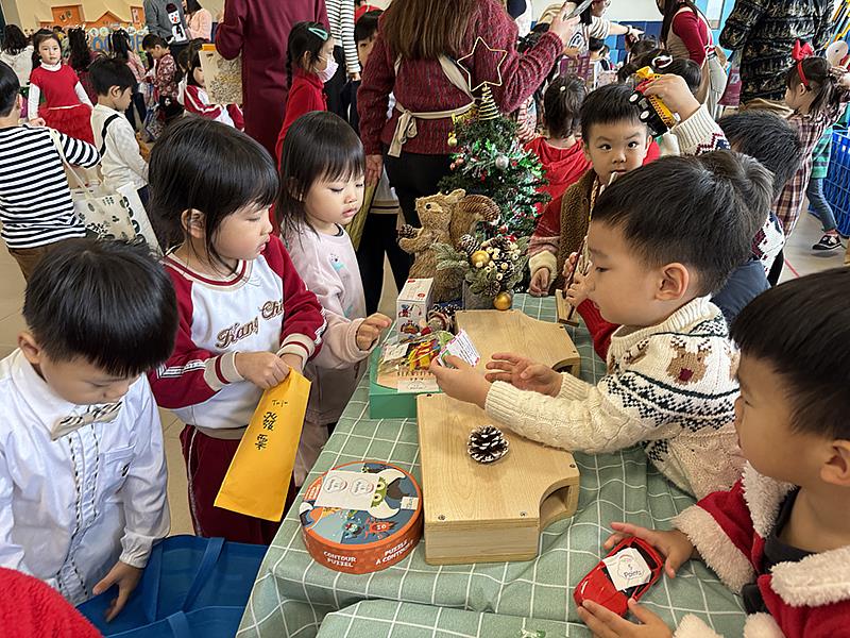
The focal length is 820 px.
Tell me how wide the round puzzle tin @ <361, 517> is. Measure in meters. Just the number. 0.152
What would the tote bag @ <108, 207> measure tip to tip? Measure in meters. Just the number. 0.387
